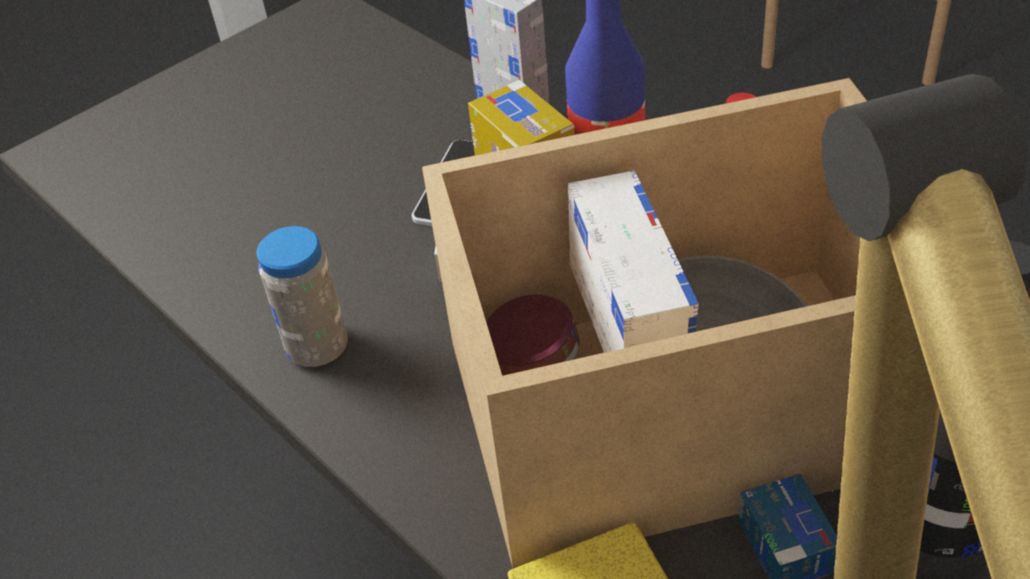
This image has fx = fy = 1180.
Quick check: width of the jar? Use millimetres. 60 millimetres.
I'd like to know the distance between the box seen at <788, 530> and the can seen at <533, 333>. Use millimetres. 275 millimetres.
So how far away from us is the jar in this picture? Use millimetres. 1066 millimetres.
